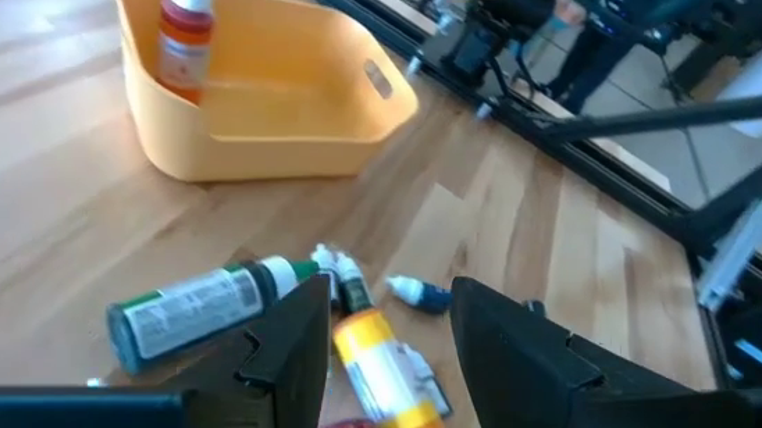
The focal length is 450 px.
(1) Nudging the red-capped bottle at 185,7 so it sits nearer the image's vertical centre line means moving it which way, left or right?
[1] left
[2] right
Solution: 2
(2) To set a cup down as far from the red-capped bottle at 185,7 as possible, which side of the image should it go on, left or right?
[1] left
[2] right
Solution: 2
